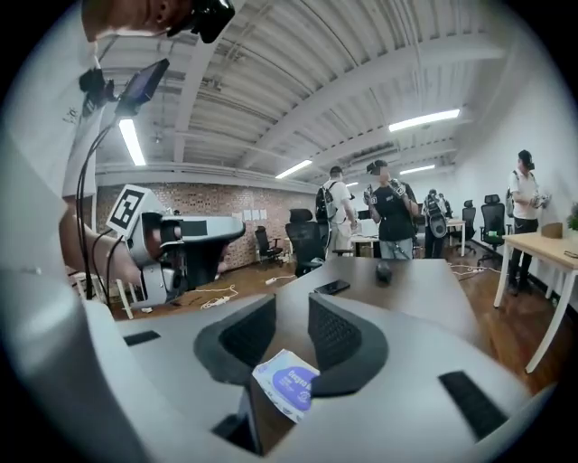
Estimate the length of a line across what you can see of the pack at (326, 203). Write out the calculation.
Actual size ≈ 46.6 cm
Edges: (326, 188), (326, 222)
Apparent size = 222 - 188 = 34 px
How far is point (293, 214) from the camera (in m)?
1.55
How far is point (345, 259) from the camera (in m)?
0.99
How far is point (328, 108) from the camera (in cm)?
153.4
